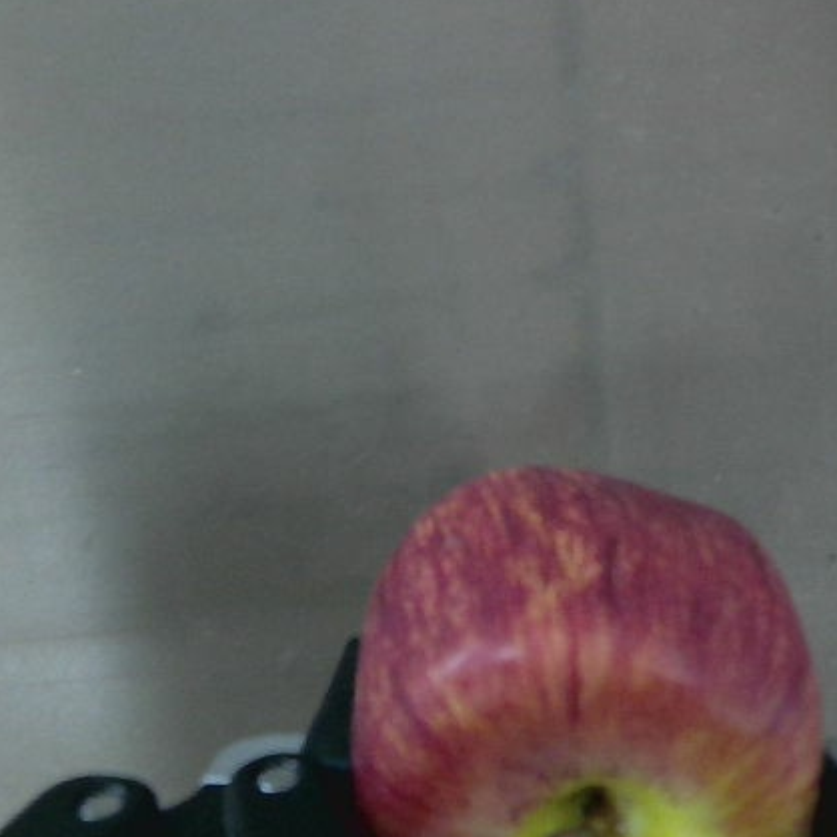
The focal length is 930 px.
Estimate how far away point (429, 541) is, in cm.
12.7
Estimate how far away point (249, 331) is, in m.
0.170
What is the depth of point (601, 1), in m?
0.160
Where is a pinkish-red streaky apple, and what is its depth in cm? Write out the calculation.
Position in the image: (589, 693)
Edges: (359, 668), (811, 668)
Span in pixels = 811 − 359 = 452 px
Actual span ≈ 5.6 cm
Distance = focal length × actual span / span in pixels = 930 × 5.6 / 452 = 11.5 cm
